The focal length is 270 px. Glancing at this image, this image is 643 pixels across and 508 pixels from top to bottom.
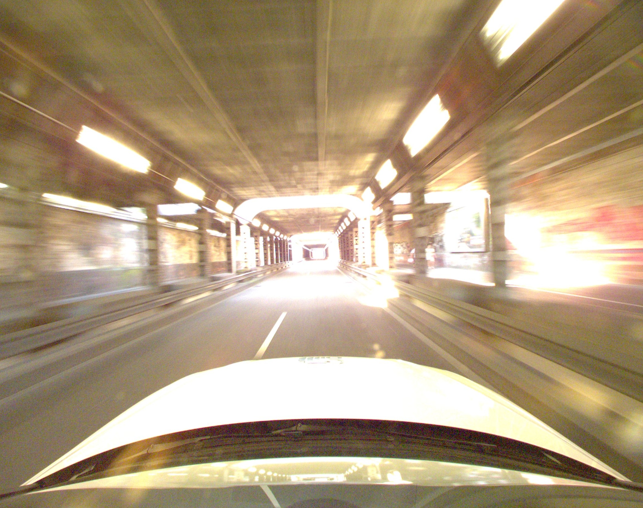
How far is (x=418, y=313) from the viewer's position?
6.07m

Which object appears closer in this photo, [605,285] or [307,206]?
[605,285]

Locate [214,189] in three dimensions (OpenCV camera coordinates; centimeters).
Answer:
(-475, -279, 1180)

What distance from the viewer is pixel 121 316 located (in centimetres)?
569

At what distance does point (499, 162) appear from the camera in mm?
4458

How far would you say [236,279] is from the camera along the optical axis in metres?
13.6

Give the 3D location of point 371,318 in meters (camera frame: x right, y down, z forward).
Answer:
(1.19, 1.53, 6.52)

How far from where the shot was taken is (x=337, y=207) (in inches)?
731

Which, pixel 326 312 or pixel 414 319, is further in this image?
pixel 326 312

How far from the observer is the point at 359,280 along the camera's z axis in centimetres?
1392

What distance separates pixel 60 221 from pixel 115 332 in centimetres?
949

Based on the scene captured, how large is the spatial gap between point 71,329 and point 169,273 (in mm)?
16030

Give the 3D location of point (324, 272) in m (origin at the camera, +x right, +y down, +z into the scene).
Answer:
(0.19, 1.55, 23.06)

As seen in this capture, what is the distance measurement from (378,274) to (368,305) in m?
3.05

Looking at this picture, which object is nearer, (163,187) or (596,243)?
(163,187)

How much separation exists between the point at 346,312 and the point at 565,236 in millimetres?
9018

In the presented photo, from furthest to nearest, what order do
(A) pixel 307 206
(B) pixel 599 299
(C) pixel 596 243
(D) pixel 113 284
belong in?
(A) pixel 307 206 > (D) pixel 113 284 > (C) pixel 596 243 > (B) pixel 599 299

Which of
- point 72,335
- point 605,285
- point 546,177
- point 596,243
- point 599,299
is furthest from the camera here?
point 546,177

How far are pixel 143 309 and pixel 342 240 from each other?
84.6ft

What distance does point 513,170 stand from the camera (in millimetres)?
4254

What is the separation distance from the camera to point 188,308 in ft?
26.1

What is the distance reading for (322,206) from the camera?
18280 mm

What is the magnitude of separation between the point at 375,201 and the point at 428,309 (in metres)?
7.71
